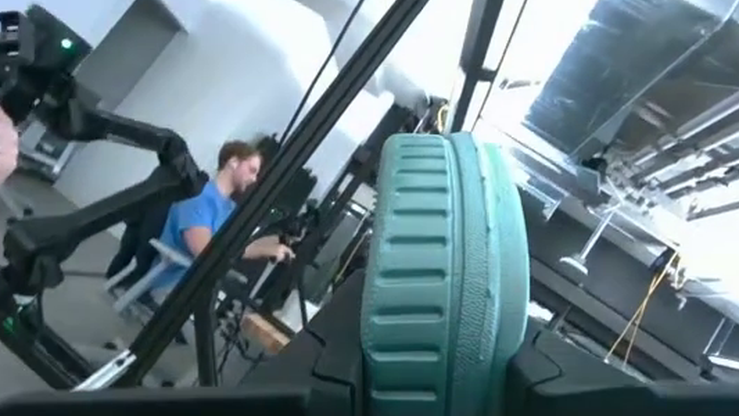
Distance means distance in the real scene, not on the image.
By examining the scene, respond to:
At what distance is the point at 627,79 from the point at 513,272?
123.61 inches

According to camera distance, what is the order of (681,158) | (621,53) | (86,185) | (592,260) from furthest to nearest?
(592,260) > (86,185) > (681,158) > (621,53)

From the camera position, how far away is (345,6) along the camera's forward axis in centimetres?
396.8

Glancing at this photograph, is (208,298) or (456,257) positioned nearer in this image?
(456,257)

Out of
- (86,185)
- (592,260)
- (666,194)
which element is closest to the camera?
(666,194)

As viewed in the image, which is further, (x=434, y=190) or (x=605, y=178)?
(x=605, y=178)

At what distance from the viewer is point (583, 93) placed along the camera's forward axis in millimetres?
3016

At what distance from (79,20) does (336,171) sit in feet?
7.556

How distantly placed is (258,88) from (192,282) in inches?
144.62

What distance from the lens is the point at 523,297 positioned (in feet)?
0.223

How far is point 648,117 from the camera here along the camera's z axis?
2891 millimetres

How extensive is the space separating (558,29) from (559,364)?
3.045 m

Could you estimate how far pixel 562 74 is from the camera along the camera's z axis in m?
2.975

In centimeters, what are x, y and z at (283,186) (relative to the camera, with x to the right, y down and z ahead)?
(-13.2, -3.3, 70.1)

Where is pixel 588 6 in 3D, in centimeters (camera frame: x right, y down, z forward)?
(119.0, -109.4, 242.4)

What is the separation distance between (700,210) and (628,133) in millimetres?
944

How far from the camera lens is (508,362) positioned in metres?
0.067

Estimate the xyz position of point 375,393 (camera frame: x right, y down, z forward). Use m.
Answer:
(0.001, 0.027, 0.066)

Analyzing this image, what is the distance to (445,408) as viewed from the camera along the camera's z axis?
66 millimetres

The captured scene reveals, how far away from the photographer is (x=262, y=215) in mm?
682

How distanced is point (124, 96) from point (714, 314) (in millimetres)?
5715

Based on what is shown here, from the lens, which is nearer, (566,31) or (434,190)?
(434,190)

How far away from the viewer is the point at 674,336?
4.132 m
